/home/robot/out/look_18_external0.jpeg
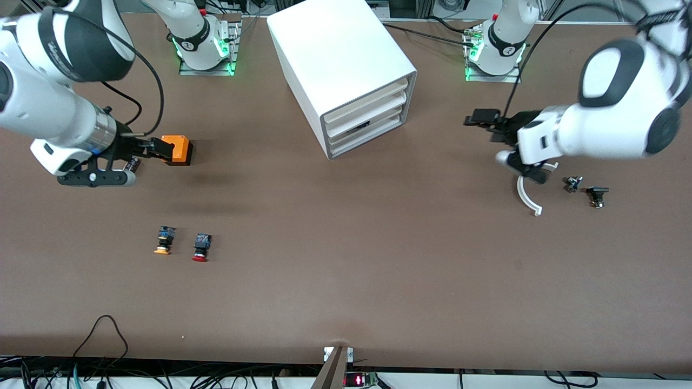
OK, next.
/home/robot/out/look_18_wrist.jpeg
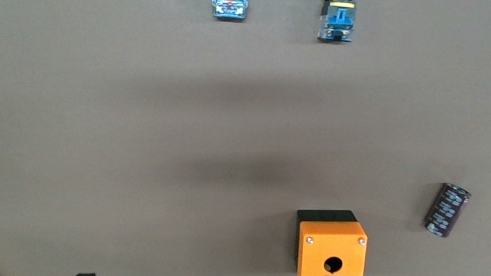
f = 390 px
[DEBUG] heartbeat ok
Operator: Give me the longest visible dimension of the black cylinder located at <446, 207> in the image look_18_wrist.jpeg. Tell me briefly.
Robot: Estimated 6.6 centimetres.
